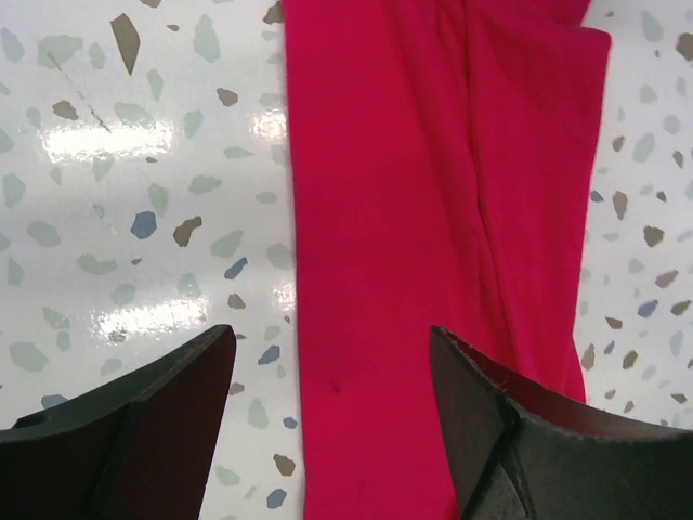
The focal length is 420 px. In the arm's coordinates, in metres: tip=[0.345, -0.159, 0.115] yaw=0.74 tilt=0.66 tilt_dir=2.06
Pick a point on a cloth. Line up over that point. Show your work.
Cloth: at (444, 116)
Spot straight below the gripper: (302, 269)
Gap right in the image ≈ 0.082 m
Gap up in the image ≈ 0.089 m
Image right, in the arm's axes = (cos(yaw), sin(yaw)) = (cos(0.74), sin(0.74)) = (0.738, 0.674)
Image up, in the arm's axes = (-sin(yaw), cos(yaw)) = (-0.674, 0.738)
Move = gap right * image right + gap up * image up = 0.082 * (0.738, 0.674) + 0.089 * (-0.674, 0.738) = (0.001, 0.121) m
Target = tip + move = (0.345, -0.159) + (0.001, 0.121) = (0.346, -0.038) m
Distance to move = sqrt(0.001^2 + 0.121^2) = 0.121 m
Lined up to begin with (within 0.02 m)? 0.121 >= 0.02, so no
